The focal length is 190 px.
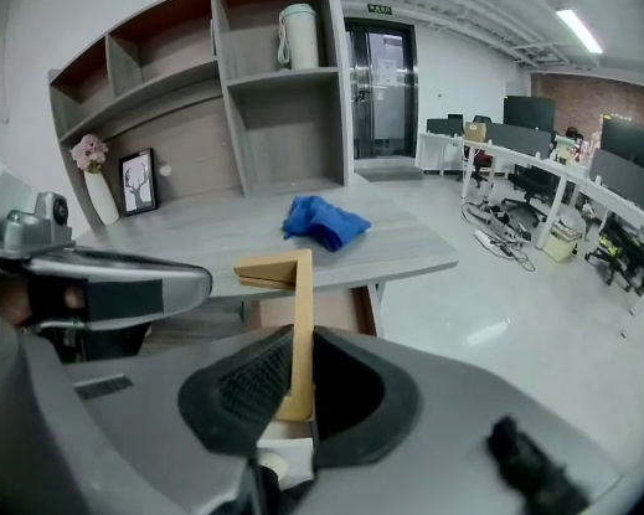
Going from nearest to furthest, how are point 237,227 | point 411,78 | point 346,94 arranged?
point 237,227
point 346,94
point 411,78

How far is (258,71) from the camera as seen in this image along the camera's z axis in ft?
1.095

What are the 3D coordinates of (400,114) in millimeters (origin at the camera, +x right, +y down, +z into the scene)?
(1352, -2310, 2479)

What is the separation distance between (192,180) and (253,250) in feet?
1.508

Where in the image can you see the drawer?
(344, 309)

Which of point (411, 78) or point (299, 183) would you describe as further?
point (411, 78)

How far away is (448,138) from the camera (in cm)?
200.5

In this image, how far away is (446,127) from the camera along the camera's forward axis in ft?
6.627

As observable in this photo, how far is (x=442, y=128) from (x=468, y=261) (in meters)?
2.163

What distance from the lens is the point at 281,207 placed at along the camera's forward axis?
35.8 cm

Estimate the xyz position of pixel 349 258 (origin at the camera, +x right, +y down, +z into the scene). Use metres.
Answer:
(0.032, 0.002, 0.220)

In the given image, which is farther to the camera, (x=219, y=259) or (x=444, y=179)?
(x=444, y=179)

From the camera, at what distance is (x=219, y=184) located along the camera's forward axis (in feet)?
1.662

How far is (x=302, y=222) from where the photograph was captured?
0.262 meters

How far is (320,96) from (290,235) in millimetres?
428

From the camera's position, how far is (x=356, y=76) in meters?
2.069

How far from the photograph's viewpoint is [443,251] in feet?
0.714

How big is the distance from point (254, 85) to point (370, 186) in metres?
0.366
